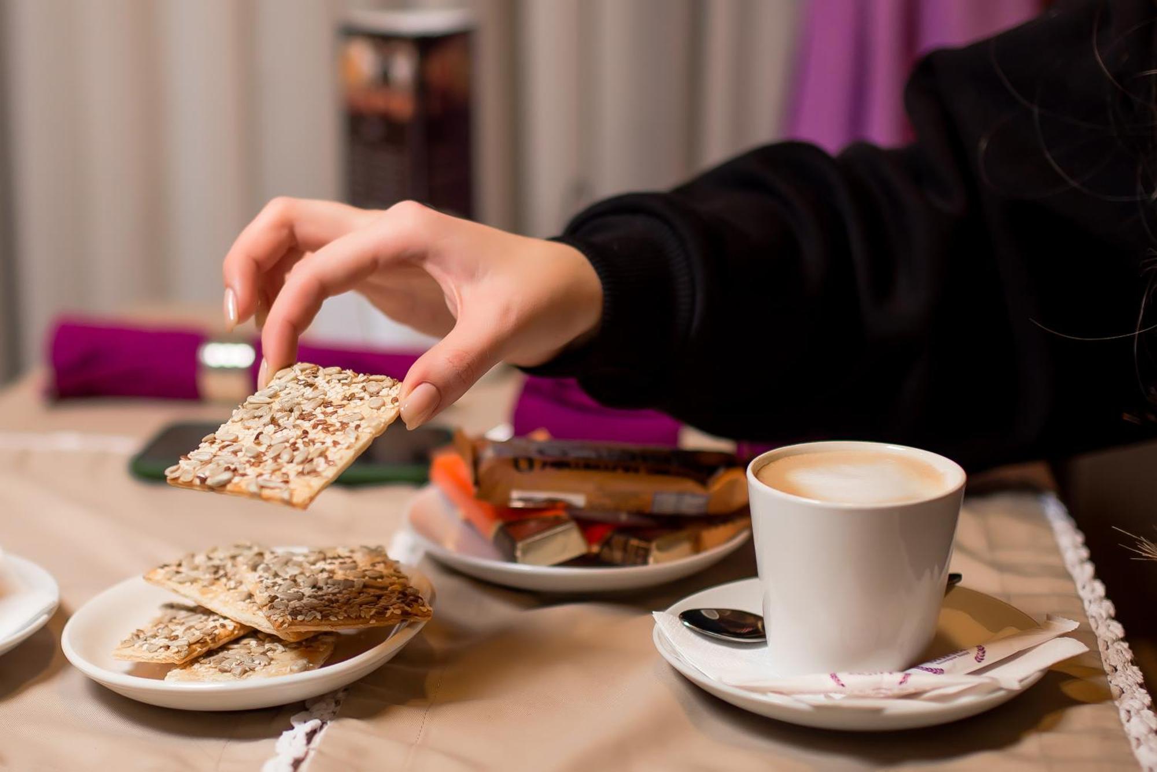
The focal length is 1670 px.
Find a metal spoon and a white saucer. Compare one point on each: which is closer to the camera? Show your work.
Metal spoon: pixel (744, 622), depth ≈ 68.0 cm
White saucer: pixel (852, 710), depth ≈ 60.7 cm
Depths: 60.7 < 68.0
Closer to the camera: white saucer
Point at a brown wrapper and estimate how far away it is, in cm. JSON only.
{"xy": [604, 477], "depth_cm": 78.7}
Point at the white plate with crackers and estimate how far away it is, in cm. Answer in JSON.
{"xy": [216, 664], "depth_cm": 65.3}
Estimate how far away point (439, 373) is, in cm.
68.6
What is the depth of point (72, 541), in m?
0.833
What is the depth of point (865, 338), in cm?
88.2
